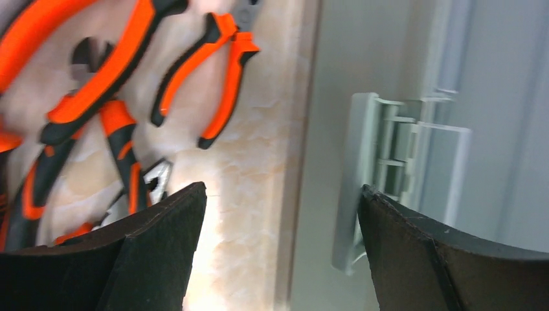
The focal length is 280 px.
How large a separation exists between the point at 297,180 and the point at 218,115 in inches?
4.26

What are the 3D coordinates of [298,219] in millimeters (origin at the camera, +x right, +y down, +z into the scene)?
(20, 66, 289)

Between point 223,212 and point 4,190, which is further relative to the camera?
point 223,212

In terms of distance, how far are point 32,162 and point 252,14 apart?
18.1 centimetres

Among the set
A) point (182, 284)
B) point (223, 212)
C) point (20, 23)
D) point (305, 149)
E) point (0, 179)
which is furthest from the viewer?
point (305, 149)

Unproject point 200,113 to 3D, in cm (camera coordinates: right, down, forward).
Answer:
(-6.3, -3.4, 22.3)

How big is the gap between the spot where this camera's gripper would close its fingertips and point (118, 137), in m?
0.11

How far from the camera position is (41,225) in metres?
0.18

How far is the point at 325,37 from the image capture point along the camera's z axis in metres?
0.26

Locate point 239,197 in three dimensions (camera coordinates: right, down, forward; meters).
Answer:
(-0.036, 0.038, 0.253)

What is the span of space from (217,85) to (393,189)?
0.15 metres

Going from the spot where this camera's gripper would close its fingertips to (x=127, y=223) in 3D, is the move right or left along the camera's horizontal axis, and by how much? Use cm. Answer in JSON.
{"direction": "left", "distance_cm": 5.0}

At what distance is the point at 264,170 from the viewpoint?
10.31 inches

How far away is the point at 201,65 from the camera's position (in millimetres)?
218

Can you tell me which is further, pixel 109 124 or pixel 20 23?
pixel 109 124

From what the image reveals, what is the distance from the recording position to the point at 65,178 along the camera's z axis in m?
0.18

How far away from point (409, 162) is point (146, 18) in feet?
0.57

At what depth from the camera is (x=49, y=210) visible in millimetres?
184

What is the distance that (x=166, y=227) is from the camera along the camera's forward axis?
0.10m

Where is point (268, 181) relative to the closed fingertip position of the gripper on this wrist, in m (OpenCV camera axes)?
(-0.010, 0.005, 0.117)

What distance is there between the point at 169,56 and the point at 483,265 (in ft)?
0.70

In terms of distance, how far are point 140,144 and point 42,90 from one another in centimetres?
6.5

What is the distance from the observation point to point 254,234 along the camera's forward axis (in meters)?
0.27

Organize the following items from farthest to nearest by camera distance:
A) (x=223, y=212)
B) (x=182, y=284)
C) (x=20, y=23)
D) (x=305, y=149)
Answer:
1. (x=305, y=149)
2. (x=223, y=212)
3. (x=20, y=23)
4. (x=182, y=284)

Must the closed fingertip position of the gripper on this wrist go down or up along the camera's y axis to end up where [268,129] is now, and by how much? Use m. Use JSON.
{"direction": "up", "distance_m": 0.043}

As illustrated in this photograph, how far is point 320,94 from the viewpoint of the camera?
259 mm

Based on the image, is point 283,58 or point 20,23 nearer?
point 20,23
